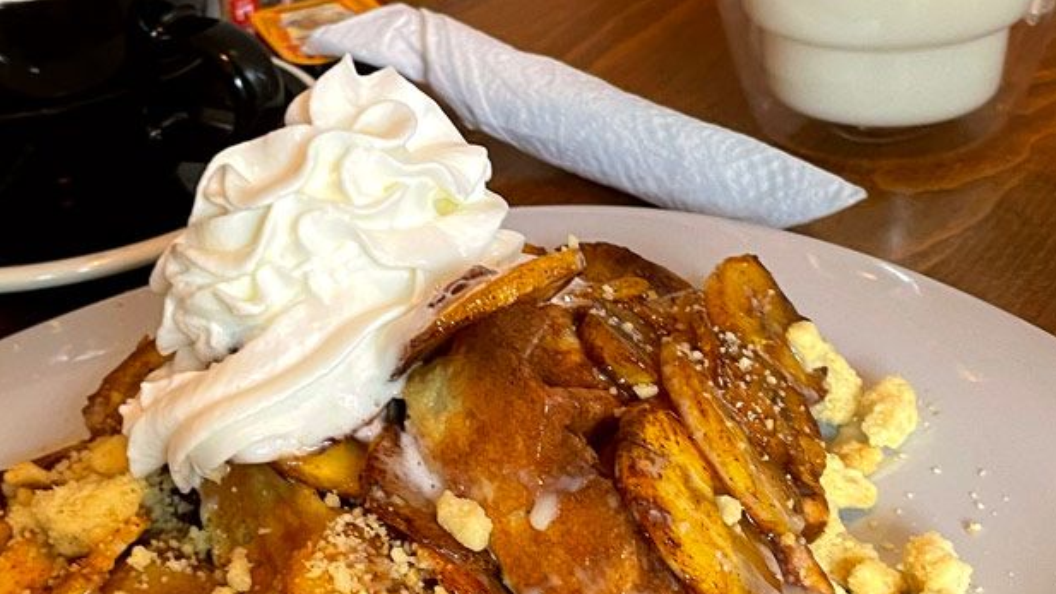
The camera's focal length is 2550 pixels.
> What's farther from the viewpoint: the whipped cream swirl near [310, 273] or the paper napkin near [589, 120]?
The paper napkin.
> Straight-line distance, the paper napkin near [589, 120] to the whipped cream swirl near [310, 273]? No need to be exact.
143 mm.
> Please estimate how far the black coffee cup near [33, 48] lies from the caramelized banana slice near [762, 416]. No need to be exact.
192 mm.
> Please tell me how long the caramelized banana slice near [762, 416] is. No need to be exact.
47 mm.
> Measure longest side of the whipped cream swirl near [310, 273]. No need to be exact.
83 mm.
